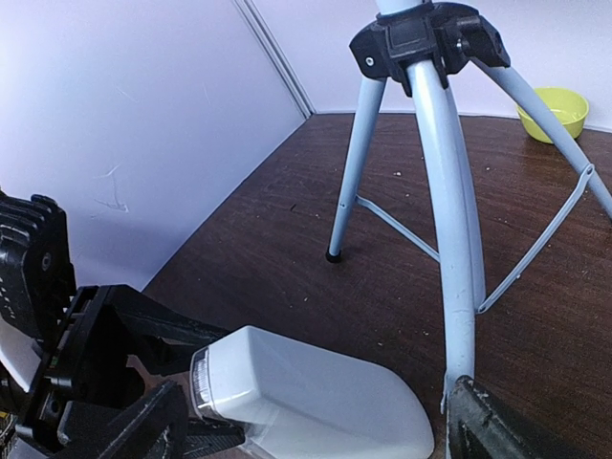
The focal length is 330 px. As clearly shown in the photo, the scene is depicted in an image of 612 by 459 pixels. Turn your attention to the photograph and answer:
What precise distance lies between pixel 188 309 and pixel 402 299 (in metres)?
0.342

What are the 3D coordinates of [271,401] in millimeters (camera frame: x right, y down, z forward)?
(-17, 73, 123)

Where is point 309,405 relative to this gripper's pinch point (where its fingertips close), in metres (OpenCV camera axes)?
(-0.002, 0.028, 0.043)

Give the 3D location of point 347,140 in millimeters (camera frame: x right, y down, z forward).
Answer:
(73, -172, 626)

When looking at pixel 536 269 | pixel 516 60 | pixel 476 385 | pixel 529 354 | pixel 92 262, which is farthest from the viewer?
pixel 92 262

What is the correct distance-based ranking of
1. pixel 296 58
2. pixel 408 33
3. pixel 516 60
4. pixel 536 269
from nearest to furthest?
1. pixel 408 33
2. pixel 536 269
3. pixel 516 60
4. pixel 296 58

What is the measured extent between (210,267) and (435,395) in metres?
0.420

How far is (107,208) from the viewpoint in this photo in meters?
0.578

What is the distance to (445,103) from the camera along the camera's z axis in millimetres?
107

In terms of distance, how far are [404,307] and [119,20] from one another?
0.721 meters

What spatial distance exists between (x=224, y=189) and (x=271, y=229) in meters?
0.268

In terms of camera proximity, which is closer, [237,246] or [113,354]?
[113,354]

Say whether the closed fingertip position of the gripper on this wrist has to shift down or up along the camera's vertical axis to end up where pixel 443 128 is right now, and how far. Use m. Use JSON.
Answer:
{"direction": "up", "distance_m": 0.090}

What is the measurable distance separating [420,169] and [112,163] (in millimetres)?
577

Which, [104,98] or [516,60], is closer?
[516,60]

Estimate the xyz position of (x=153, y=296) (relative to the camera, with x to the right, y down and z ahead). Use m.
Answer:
(-0.305, 0.135, 0.571)

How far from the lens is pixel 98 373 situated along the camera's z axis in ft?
0.420

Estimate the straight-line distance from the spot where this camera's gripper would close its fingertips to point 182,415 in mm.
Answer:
44

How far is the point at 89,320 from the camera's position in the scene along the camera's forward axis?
0.136 meters

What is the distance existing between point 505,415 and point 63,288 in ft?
0.586

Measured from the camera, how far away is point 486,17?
369 millimetres

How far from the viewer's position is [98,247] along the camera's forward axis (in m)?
0.578

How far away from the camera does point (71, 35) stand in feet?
1.417

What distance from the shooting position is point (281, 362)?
5.67 inches

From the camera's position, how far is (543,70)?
365mm

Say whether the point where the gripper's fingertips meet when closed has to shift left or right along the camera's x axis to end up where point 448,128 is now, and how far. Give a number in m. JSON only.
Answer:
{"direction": "right", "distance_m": 0.049}

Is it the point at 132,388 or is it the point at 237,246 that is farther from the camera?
the point at 237,246
